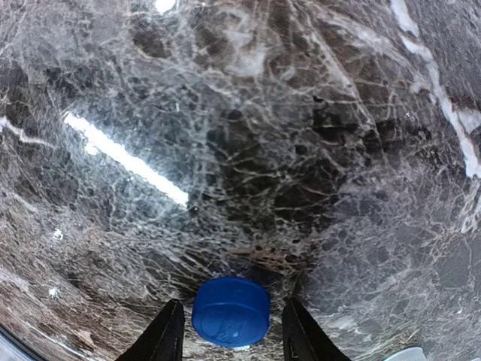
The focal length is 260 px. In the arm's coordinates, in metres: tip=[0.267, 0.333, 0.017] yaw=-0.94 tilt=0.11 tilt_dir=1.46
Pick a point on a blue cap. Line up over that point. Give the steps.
Blue cap: at (231, 310)
Where the gripper would land: (234, 311)
Offset right in the picture ~ 0.000 m
Offset up in the picture ~ 0.012 m
Picture right, in the arm's axes = (cos(yaw), sin(yaw)) = (cos(-0.94), sin(-0.94)) = (0.590, -0.808)
Picture up, in the arm's axes = (-sin(yaw), cos(yaw)) = (0.808, 0.590)
Move = offset right * picture right + offset up * picture up = 0.000 * (0.590, -0.808) + 0.012 * (0.808, 0.590) = (0.010, 0.007) m
Goal = tip + move = (0.267, 0.333) + (0.010, 0.007) = (0.277, 0.340) m
Distance to move = sqrt(0.010**2 + 0.007**2) = 0.012 m
Lined up before the move (within 0.02 m)? 0.012 < 0.02, so yes
